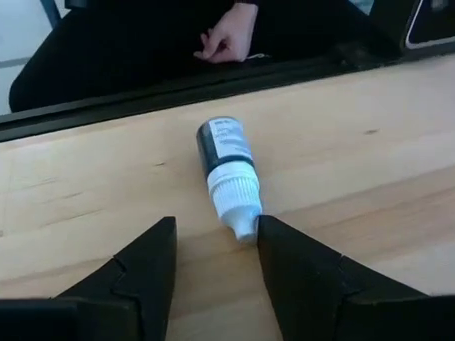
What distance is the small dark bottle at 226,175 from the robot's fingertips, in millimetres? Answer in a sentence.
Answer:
Distance from the claw tips to the small dark bottle at 226,175 is estimated at 20 millimetres.
